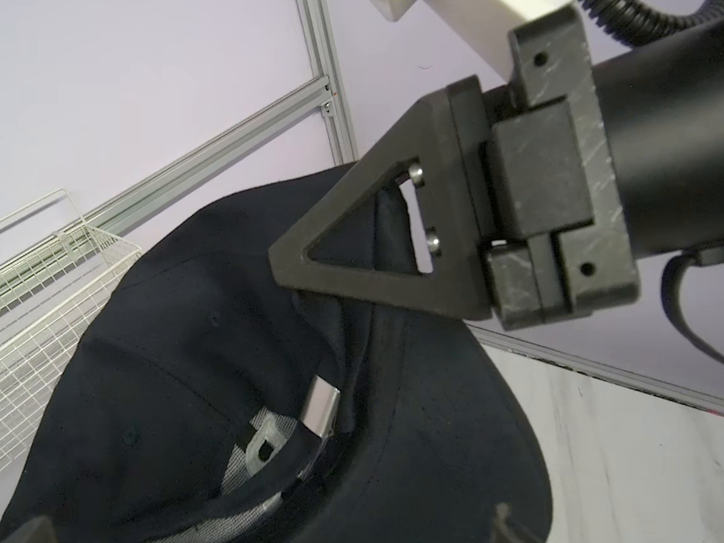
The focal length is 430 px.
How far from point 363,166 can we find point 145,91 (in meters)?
0.455

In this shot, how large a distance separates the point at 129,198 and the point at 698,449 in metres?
0.705

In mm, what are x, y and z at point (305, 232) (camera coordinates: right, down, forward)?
(-22, -13, 163)

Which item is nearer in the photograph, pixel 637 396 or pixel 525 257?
pixel 525 257

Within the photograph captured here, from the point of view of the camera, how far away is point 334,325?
17.0 centimetres

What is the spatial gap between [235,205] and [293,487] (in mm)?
123

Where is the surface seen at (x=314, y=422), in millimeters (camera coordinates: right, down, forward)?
(-22, 61, 183)

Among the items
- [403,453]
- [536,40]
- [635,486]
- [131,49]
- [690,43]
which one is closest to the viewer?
[536,40]

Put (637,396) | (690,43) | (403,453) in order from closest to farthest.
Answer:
(690,43)
(403,453)
(637,396)

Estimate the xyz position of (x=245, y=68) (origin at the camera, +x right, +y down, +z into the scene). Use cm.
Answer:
(-16.5, -26.3, 59.8)

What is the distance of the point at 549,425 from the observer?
0.611 meters

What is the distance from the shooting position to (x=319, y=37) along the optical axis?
67.9 centimetres

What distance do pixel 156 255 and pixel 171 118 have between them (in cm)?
38.1

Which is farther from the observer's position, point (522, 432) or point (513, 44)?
point (522, 432)

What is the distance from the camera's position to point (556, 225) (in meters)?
0.115

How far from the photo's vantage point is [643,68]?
0.448 ft

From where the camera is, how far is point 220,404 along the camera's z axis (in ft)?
0.610

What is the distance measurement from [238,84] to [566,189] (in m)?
0.574

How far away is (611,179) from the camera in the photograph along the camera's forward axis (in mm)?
112

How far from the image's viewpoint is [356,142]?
2.531ft

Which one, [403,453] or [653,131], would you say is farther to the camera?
[403,453]

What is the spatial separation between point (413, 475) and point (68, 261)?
17.44 inches

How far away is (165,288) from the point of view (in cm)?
19.7
